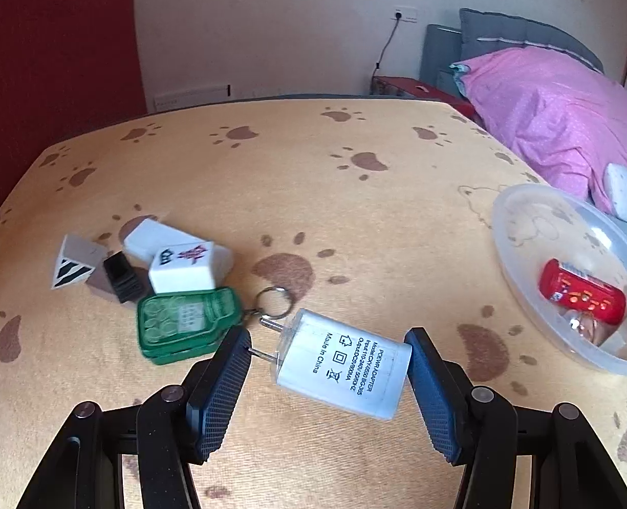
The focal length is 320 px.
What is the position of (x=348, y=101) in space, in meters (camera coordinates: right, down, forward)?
(0.057, -0.258, 0.484)

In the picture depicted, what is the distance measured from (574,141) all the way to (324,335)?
4.123 ft

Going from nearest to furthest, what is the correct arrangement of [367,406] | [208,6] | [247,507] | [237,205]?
1. [367,406]
2. [247,507]
3. [237,205]
4. [208,6]

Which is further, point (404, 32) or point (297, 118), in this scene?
point (404, 32)

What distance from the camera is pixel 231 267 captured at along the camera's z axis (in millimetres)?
220

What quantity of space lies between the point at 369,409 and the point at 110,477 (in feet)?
0.268

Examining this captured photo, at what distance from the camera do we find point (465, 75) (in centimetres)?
128.4

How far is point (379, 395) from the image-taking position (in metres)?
0.095

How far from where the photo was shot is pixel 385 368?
0.330 feet

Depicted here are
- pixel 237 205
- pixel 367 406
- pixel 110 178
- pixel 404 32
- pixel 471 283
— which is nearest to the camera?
pixel 367 406

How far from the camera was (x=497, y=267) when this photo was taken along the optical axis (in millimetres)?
233

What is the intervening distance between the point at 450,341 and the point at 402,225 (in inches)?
4.48

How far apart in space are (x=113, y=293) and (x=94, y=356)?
0.045 meters

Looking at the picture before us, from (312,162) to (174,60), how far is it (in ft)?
4.659

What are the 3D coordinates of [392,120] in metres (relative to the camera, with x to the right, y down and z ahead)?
(0.117, -0.200, 0.431)

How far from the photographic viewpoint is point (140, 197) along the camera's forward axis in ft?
0.913

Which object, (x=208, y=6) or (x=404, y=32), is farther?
(x=404, y=32)

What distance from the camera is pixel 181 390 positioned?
0.258ft

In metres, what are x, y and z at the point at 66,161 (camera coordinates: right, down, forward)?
(-0.364, -0.133, 0.343)

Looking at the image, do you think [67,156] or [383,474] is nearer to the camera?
[383,474]

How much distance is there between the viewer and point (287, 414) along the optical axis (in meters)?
0.153

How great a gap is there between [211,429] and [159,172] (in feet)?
1.011

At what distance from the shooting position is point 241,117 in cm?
41.2
